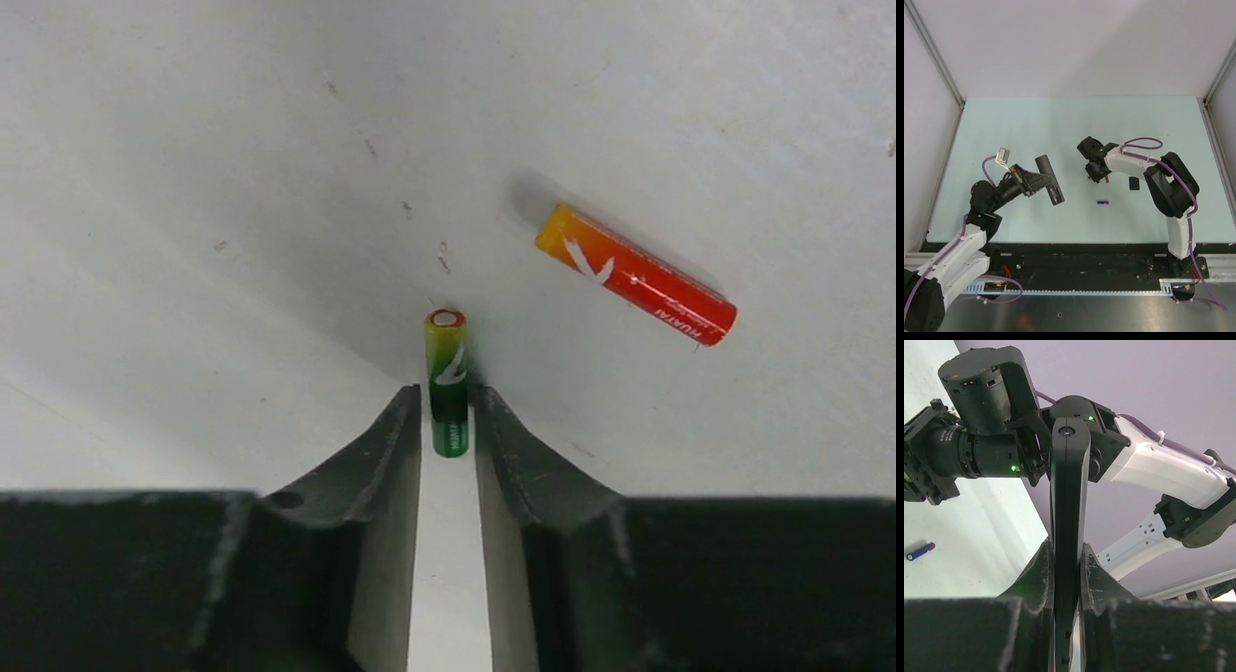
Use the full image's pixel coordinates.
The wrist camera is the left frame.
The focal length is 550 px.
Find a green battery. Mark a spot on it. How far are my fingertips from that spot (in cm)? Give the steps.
Where the fingertips would meet: pixel (450, 402), depth: about 14.9 cm
Green battery: pixel (448, 350), depth: about 13.8 cm
Forward = object depth - fingertip depth = 13.8 - 14.9 = -1.1 cm
Right of the fingertips: about 0.0 cm
Down from the fingertips: about -1.4 cm
Straight-line distance = sqrt(forward^2 + right^2 + down^2) = sqrt((-1.1)^2 + 0.0^2 + (-1.4)^2) = 1.8 cm
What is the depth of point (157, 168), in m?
0.143
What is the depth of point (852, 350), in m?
0.112
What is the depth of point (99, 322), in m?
0.186
